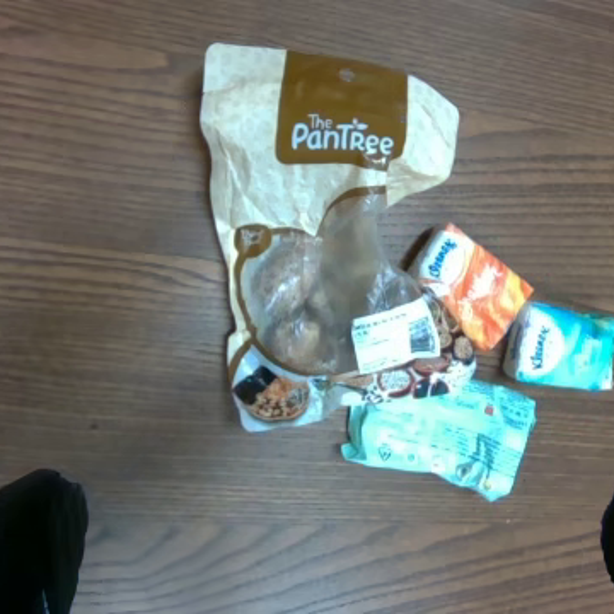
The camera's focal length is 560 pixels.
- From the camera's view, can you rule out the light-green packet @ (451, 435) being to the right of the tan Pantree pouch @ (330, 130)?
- no
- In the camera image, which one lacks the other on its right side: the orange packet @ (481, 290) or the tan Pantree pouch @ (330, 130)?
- the orange packet
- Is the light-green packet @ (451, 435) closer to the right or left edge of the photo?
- right
